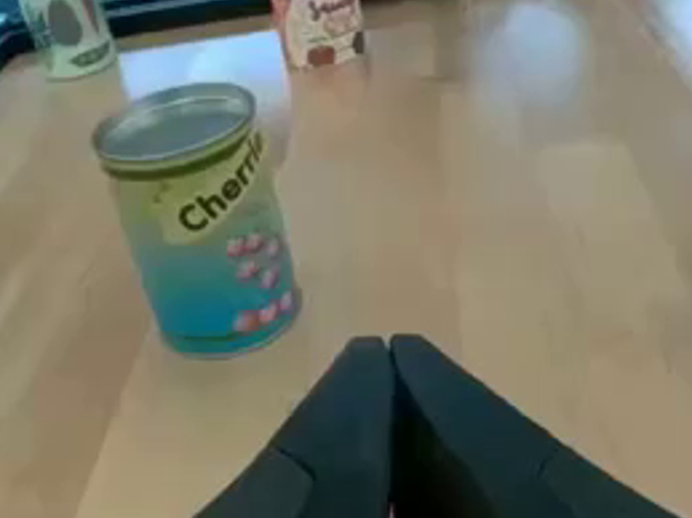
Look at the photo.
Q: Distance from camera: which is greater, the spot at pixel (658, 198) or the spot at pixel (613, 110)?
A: The spot at pixel (613, 110) sits farther back.
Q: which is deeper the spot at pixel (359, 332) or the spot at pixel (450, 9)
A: The spot at pixel (450, 9) sits farther back.
